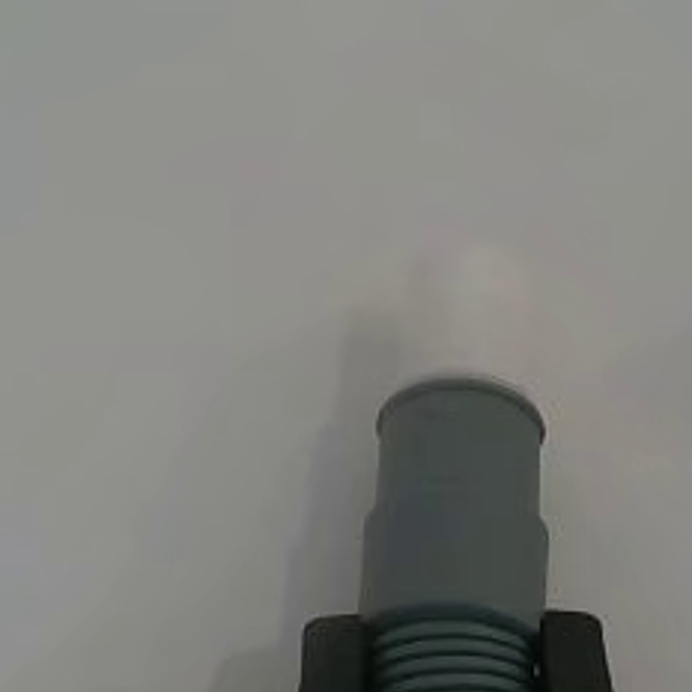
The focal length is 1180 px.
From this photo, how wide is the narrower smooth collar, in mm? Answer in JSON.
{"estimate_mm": 22}

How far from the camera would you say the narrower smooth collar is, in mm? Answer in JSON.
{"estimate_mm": 152}

